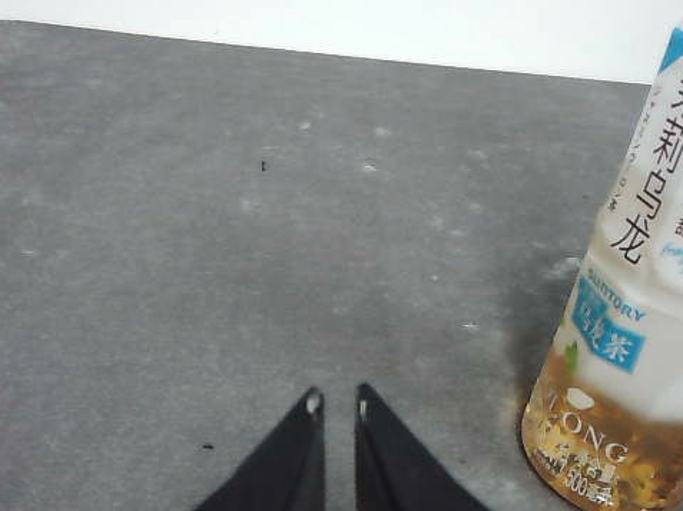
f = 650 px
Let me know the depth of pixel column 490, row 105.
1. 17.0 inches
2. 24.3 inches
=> 2
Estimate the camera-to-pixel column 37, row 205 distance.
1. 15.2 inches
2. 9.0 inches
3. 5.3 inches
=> 1
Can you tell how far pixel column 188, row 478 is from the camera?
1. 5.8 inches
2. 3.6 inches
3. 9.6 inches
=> 3
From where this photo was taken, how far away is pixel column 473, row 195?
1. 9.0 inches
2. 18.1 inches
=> 2
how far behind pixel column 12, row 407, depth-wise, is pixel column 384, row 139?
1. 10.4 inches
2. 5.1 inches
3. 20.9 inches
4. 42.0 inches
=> 1
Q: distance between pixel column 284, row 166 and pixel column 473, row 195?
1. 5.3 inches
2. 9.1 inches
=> 1
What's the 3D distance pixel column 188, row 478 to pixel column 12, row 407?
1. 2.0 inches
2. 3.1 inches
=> 2
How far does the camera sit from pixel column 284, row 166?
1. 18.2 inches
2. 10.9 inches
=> 1
